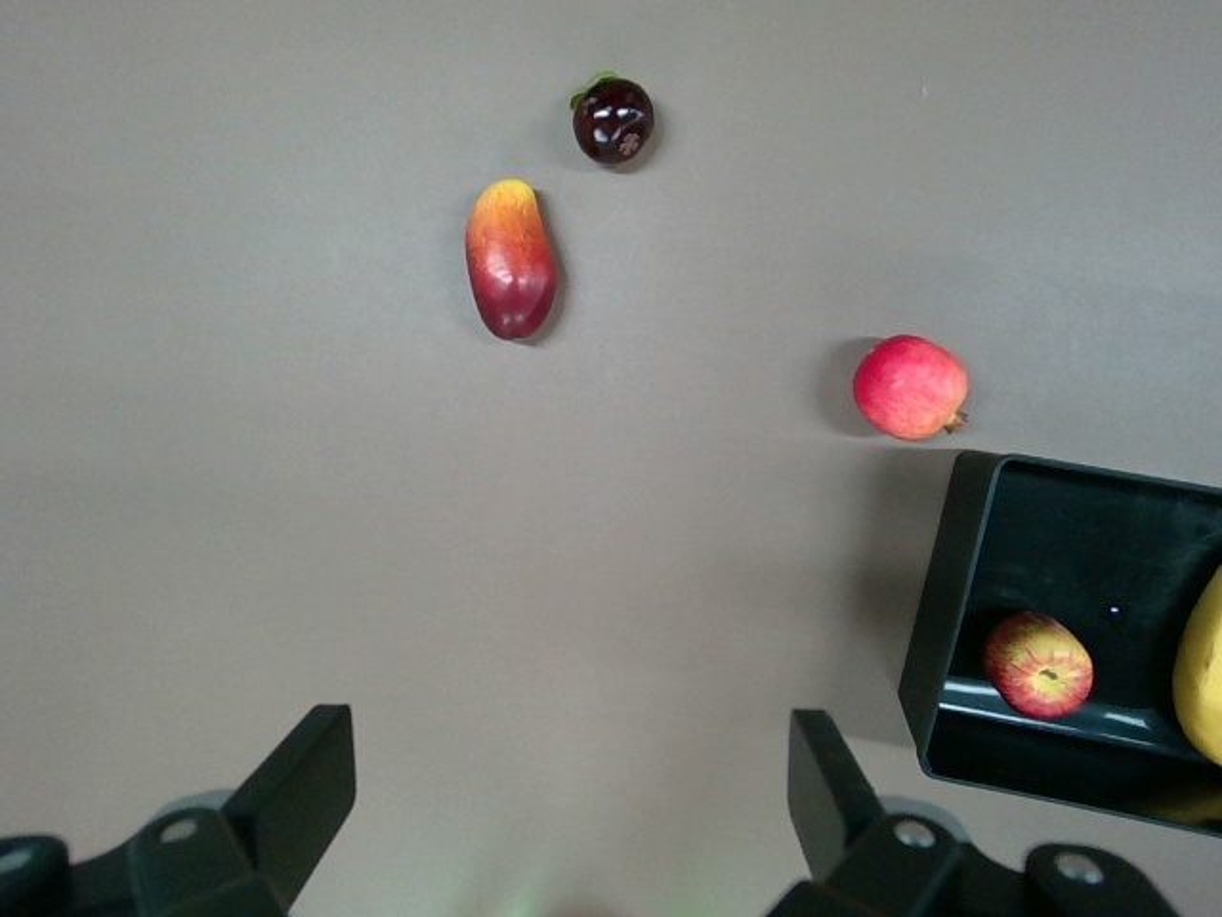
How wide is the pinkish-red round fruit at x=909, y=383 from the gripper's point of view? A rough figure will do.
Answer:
Best guess: 8 cm.
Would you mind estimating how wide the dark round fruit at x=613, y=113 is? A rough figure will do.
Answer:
Roughly 6 cm.
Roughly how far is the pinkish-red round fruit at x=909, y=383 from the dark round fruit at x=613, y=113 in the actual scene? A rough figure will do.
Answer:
Approximately 29 cm.
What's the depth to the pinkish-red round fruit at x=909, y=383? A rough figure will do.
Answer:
Roughly 52 cm from the viewpoint.
